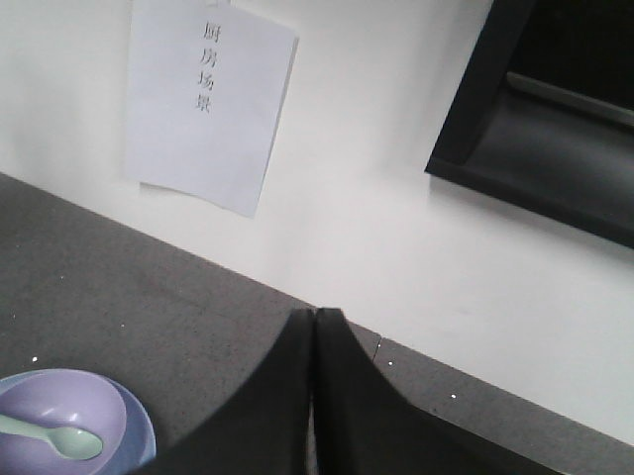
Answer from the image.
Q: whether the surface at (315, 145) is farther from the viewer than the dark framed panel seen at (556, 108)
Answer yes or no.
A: yes
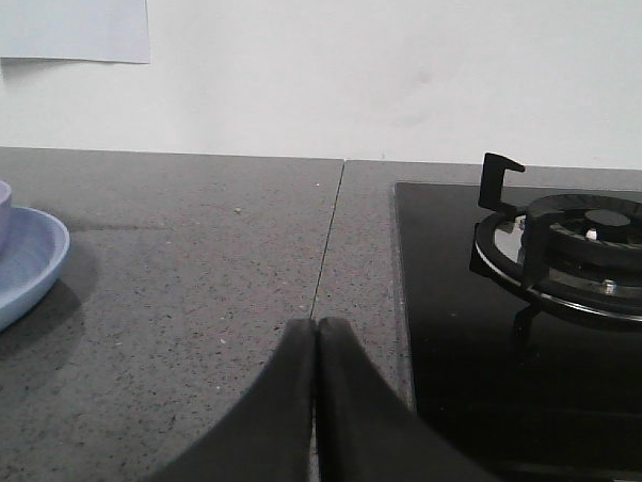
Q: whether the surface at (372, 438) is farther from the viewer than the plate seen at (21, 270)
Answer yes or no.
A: no
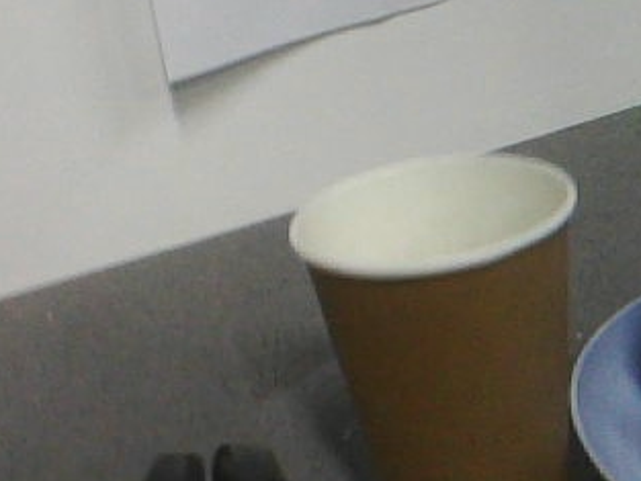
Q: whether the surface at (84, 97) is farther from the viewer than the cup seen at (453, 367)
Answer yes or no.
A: yes
